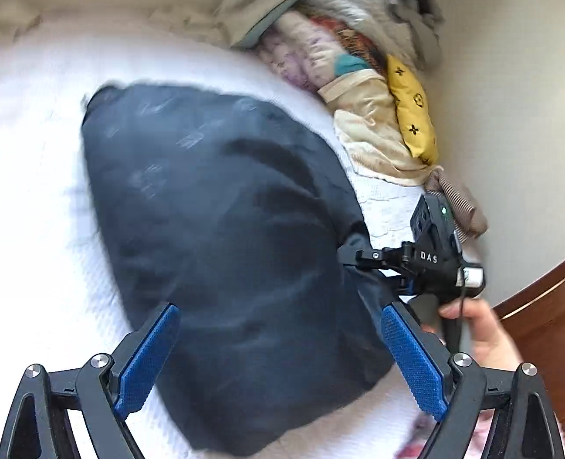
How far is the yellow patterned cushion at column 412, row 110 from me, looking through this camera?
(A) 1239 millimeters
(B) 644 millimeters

B

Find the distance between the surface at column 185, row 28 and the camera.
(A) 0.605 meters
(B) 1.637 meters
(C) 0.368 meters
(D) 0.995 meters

A

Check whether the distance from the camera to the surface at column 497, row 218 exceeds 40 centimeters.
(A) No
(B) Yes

B

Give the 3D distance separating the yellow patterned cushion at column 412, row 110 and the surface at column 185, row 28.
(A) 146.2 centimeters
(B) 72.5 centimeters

B

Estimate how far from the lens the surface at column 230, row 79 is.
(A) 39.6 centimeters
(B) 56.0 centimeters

B

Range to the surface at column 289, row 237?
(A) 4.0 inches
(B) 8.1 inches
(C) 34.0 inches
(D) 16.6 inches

B

